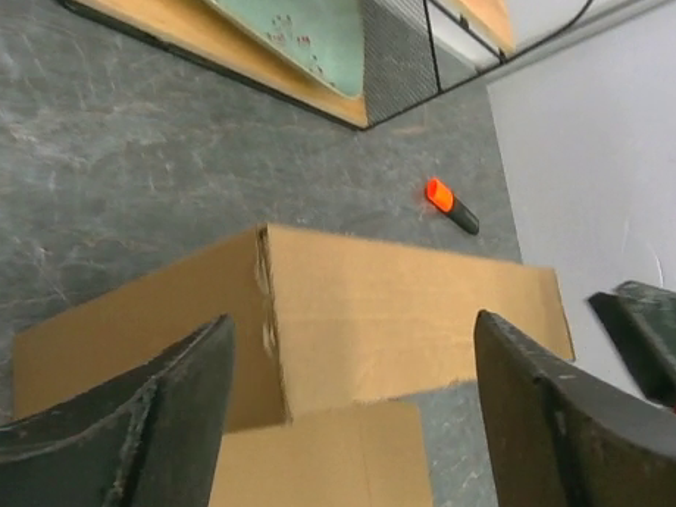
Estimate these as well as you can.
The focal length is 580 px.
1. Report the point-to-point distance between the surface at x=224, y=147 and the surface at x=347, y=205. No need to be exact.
14 cm
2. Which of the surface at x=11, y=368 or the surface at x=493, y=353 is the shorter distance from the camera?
the surface at x=493, y=353
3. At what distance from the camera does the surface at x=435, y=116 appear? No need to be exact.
71 cm
